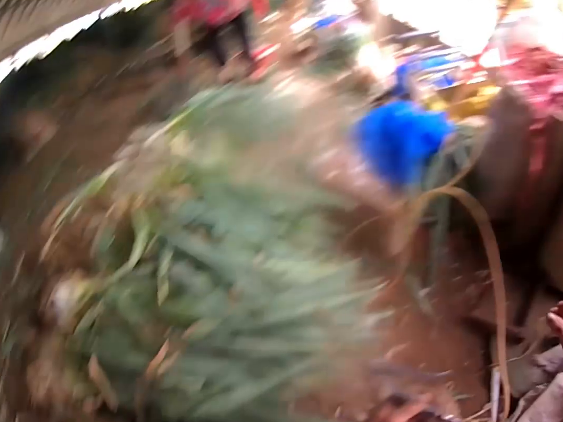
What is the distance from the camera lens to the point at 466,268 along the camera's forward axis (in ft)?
3.221

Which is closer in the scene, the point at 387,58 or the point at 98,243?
the point at 98,243

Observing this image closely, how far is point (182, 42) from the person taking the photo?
91.87 inches

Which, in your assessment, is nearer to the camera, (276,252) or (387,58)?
(276,252)

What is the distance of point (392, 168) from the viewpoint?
0.980m

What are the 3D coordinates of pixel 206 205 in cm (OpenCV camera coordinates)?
(-21.0, -1.1, 88.3)

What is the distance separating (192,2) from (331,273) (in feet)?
6.804

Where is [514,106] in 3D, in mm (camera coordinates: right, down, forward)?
(664, -294, 712)

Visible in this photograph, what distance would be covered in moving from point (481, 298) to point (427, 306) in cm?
19.9

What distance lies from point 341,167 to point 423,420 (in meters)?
0.892

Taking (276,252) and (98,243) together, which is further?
(98,243)

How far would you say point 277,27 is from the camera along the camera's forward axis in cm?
368.1

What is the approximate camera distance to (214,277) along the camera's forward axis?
678mm

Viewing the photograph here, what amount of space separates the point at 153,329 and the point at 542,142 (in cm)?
108.3

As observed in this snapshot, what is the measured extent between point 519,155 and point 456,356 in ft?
2.086

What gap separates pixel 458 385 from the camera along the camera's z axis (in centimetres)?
73.4

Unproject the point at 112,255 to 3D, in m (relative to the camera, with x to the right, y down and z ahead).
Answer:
(-0.503, 0.140, 0.854)

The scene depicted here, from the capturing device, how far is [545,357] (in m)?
0.614

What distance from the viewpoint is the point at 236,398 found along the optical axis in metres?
0.536

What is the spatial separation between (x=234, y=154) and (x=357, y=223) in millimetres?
611

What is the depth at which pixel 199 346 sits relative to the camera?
0.580m
